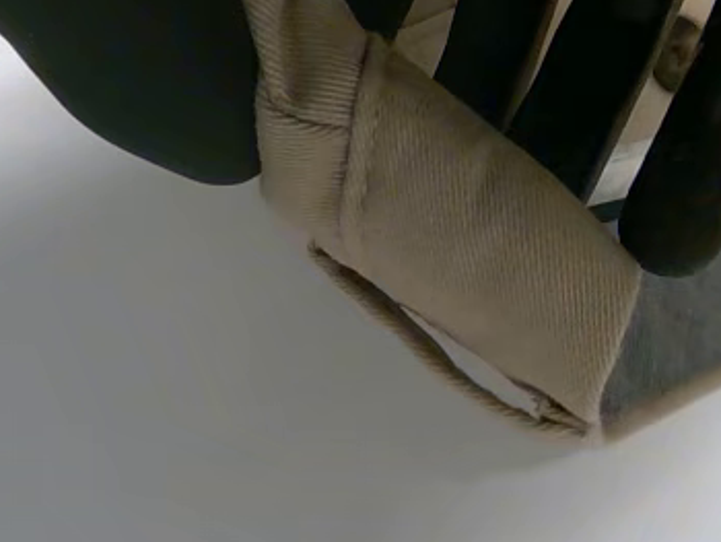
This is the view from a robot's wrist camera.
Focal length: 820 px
Operator: how far between the surface at [429, 444] and the surface at [244, 351]
Robot: I get 2.7 inches.
Operator: Where along the depth axis is the surface at [209, 398], counting from the camera?
Robot: The depth is 10.4 inches.
Operator: Please tell me the depth of the surface at [410, 487] as seen from the camera.
Robot: 10.7 inches, roughly.
Operator: What's the depth of the surface at [450, 526] in this frame?
Robot: Depth: 10.7 inches.
Operator: Estimate the distance between the camera and the surface at [237, 330].
Robot: Looks like 10.5 inches.
Operator: Looking at this photo, what's the depth of the surface at [244, 351]?
Robot: Roughly 10.5 inches from the viewpoint.
Operator: i need the depth for the surface at [429, 444]
Robot: Somewhere near 10.8 inches.
Operator: Checking: how far is the surface at [299, 334] from the surface at [410, 487]?
Robot: Roughly 2.5 inches.
